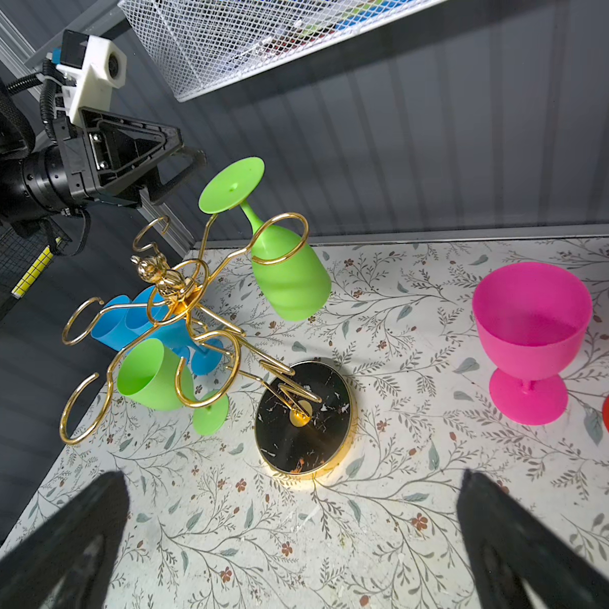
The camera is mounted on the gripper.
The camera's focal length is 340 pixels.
If the pink plastic goblet were pushed sideways until it fit snugly against the disc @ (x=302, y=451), which way would it travel in the photo, left or right? Return JSON. Answer: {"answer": "left"}
Hooking the pink plastic goblet and towing it rightward across the picture would take it which way, toward the centre or away from the centre? Return JSON. Answer: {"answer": "away from the centre"}
